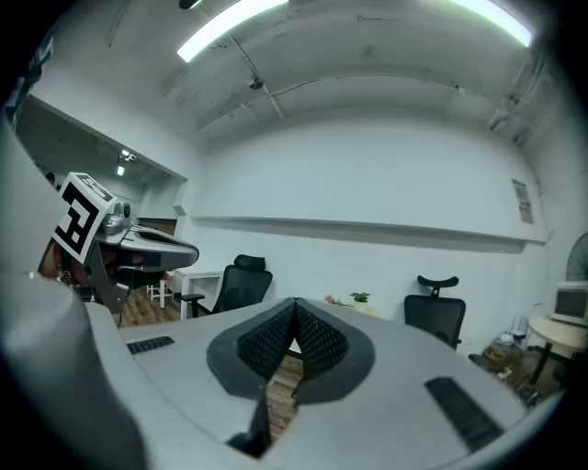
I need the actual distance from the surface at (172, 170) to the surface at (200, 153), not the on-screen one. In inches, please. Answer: approx. 26.1 in
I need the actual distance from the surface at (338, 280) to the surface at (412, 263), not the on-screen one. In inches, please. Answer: approx. 27.2 in
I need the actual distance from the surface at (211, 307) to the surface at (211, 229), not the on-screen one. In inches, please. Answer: approx. 44.8 in
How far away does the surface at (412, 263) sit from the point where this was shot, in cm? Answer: approx. 100.4 cm
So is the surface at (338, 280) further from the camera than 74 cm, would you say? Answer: yes
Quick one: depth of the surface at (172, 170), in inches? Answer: approx. 66.1 in
